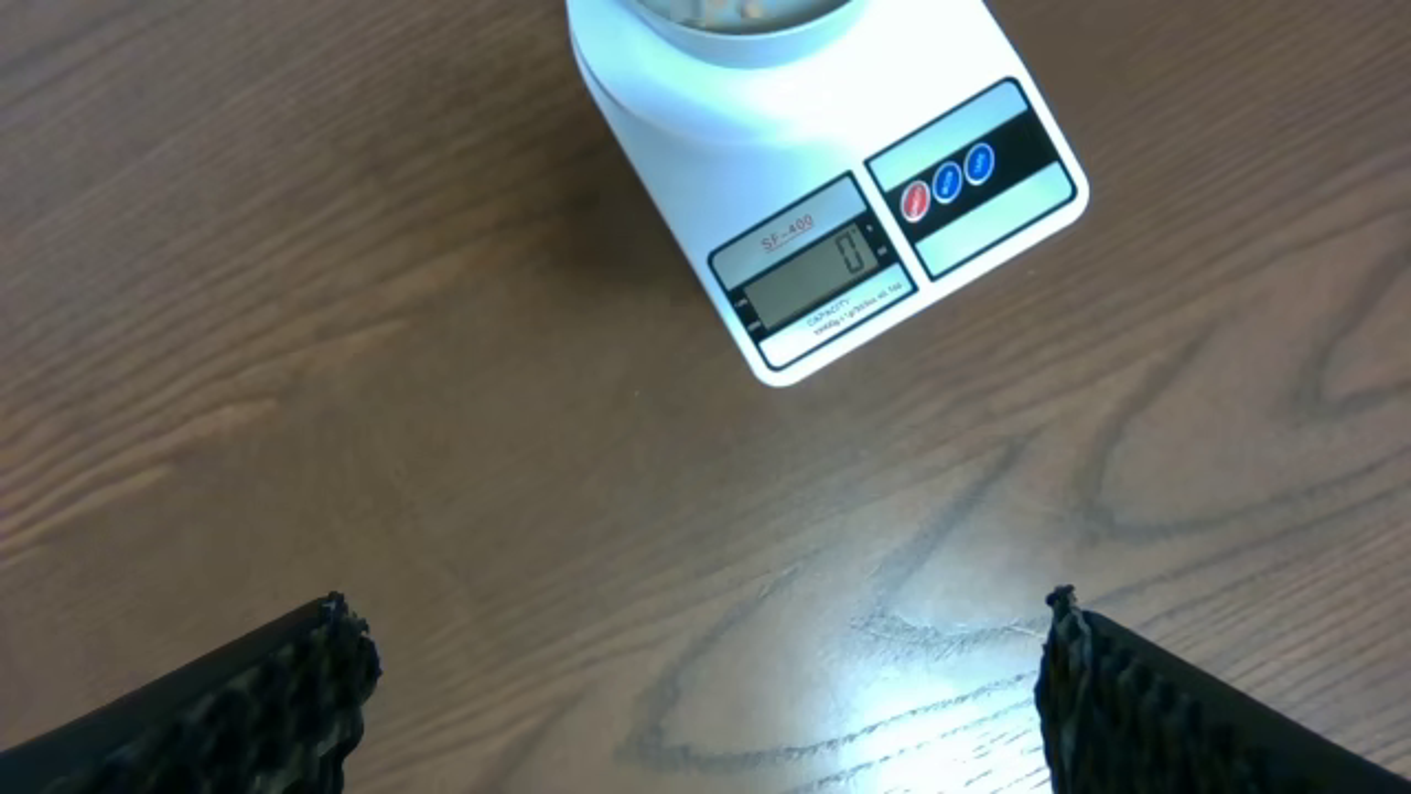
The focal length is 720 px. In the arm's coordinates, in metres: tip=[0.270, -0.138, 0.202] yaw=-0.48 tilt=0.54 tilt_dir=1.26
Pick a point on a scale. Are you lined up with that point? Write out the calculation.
Scale: pixel (927, 210)
Where the gripper would land: (756, 515)
Offset right in the picture ≈ 0.066 m
Offset up in the picture ≈ 0.122 m
Picture right, in the arm's axes = (cos(yaw), sin(yaw)) = (cos(-0.48), sin(-0.48)) = (0.887, -0.462)
Picture up, in the arm's axes = (-sin(yaw), cos(yaw)) = (0.462, 0.887)
Move = offset right * picture right + offset up * picture up = 0.066 * (0.887, -0.462) + 0.122 * (0.462, 0.887) = (0.115, 0.078) m
Target = tip + move = (0.270, -0.138) + (0.115, 0.078) = (0.385, -0.060) m
Length of the move = sqrt(0.115^2 + 0.078^2) = 0.139 m
Lined up (within 0.02 m)? 0.139 >= 0.02, so no
